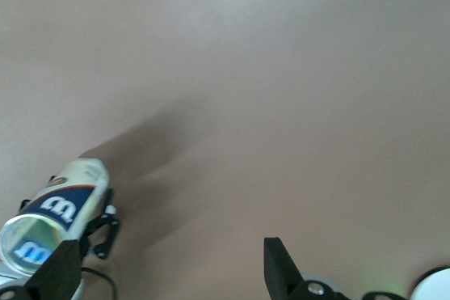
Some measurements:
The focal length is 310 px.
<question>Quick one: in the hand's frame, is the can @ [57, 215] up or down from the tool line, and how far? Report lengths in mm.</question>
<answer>54 down</answer>
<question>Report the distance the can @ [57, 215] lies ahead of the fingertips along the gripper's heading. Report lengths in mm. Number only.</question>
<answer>173</answer>
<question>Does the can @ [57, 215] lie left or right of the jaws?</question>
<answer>left</answer>
